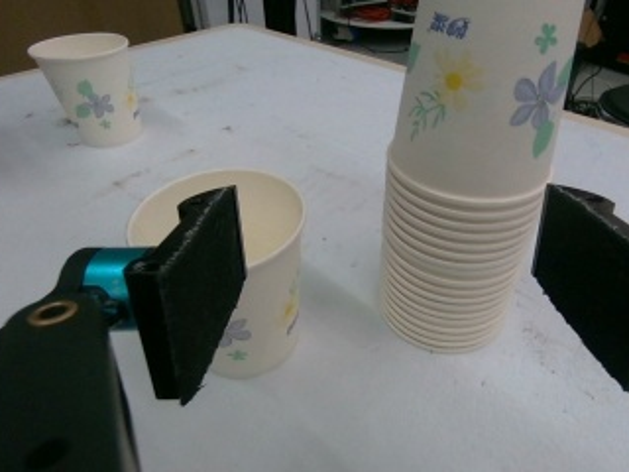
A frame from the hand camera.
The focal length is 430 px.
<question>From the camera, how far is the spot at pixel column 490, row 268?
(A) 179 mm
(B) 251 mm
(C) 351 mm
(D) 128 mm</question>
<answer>(A)</answer>
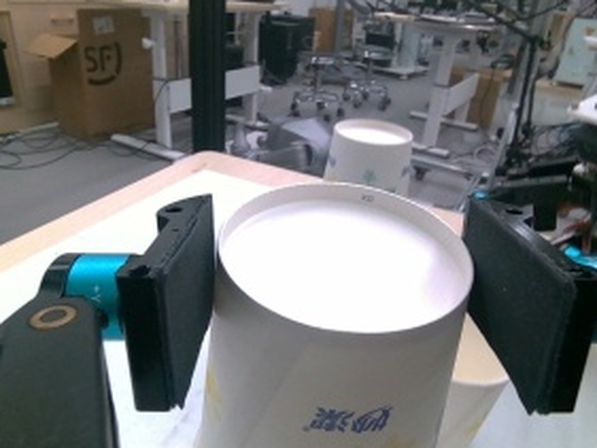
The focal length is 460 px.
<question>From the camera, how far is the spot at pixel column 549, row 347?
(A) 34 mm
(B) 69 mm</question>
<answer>(B)</answer>
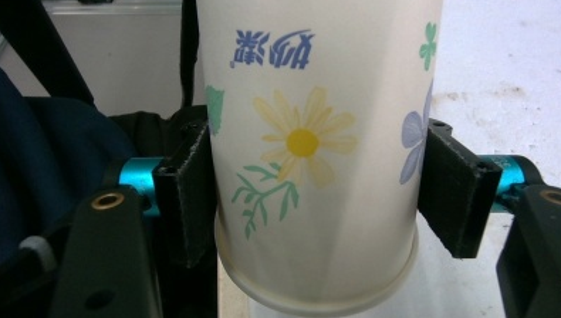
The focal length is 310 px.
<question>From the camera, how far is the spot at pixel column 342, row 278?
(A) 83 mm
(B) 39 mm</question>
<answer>(A)</answer>
